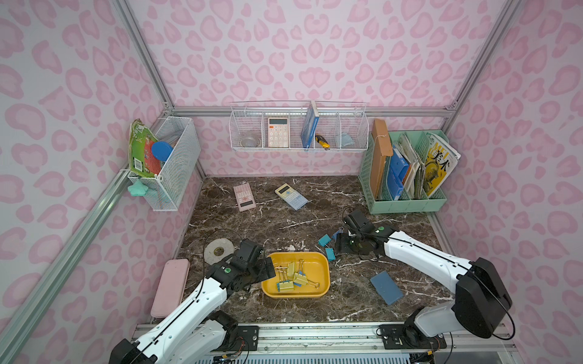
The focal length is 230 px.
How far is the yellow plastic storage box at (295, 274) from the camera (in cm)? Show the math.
Edges: (295, 251), (295, 298)
Physical span ≈ 17.3 cm
Apparent span = 298 - 251 = 47 px
Distance = focal length × physical span / apparent span = 230 × 17.3 / 47 = 84.7 cm
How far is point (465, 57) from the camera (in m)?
0.830
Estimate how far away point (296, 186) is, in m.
1.185
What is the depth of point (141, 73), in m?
0.803
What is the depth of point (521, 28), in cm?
70.6
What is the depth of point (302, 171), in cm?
126.2
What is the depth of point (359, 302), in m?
0.824
